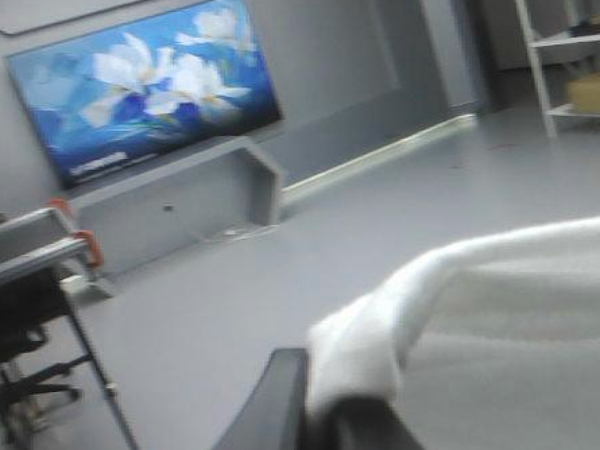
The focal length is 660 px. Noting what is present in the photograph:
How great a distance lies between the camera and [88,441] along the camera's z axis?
3445 mm

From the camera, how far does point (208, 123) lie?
567.1 cm

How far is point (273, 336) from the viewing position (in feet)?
12.369

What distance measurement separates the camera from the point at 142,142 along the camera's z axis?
5521 mm

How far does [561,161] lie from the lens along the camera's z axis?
479.7 cm

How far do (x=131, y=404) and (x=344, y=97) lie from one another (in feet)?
11.354

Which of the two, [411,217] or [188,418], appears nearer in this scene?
[188,418]

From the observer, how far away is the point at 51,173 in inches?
211.27

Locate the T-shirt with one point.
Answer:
(589, 375)

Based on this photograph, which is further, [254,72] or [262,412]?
[254,72]

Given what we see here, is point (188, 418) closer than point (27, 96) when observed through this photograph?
Yes

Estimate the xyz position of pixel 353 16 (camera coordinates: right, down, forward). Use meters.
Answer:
(0.482, -1.862, 5.935)

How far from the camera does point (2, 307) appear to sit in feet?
9.424

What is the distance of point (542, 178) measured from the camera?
460.6 cm

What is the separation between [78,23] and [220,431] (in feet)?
11.786

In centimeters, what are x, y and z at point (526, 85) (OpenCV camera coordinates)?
(215.9, -133.3, 632.7)

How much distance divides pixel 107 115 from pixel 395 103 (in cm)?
256.7

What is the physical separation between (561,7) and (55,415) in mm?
4663
